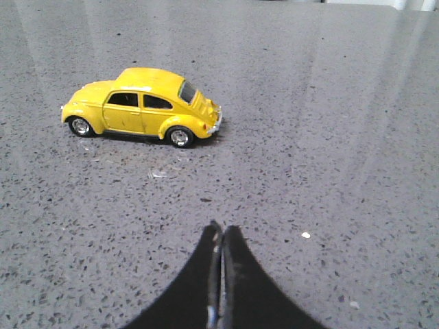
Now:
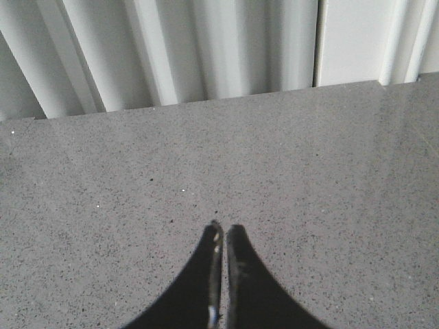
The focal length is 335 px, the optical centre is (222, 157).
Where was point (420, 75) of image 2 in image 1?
[436, 8]
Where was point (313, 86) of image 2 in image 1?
[322, 2]
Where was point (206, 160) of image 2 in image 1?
[190, 30]
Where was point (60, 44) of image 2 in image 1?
out of view
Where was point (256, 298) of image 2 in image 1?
on the gripper
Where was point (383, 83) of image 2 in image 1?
[397, 8]
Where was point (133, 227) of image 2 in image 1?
[83, 60]
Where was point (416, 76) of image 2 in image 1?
[433, 5]
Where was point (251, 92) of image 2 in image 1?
out of view
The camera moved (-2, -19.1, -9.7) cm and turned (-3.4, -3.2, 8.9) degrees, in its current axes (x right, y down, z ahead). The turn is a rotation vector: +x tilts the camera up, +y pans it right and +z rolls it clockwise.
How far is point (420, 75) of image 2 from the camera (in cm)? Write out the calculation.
Match in image 1: (436, 8)
Lens distortion: small
Corrected for the turn = (436, 8) rotated by (3.4, 3.2, -8.9) degrees = (441, -58)
Shift in y = -58 − 75 = -133 px
Pixels from centre = -58 − 157 = -215 px
Depth = (focal length × move down − pixels from centre × move ahead) ÷ shift = (335 × (-19.1) − (-215) × (-9.7)) ÷ (-133) = (-6398.5 − 2085.5) ÷ (-133) = -8484 ÷ (-133) = 63.8 cm
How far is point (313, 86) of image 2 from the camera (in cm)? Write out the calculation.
Match in image 1: (322, 2)
Lens distortion: small
Corrected for the turn = (322, 2) rotated by (3.4, 3.2, -8.9) degrees = (318, -42)
Shift in y = -42 − 86 = -128 px
Pixels from centre = -42 − 157 = -199 px
Depth = (focal length × move down − pixels from centre × move ahead) ÷ shift = (335 × (-19.1) − (-199) × (-9.7)) ÷ (-128) = (-6398.5 − 1930.3) ÷ (-128) = -8328.8 ÷ (-128) = 65.1 cm
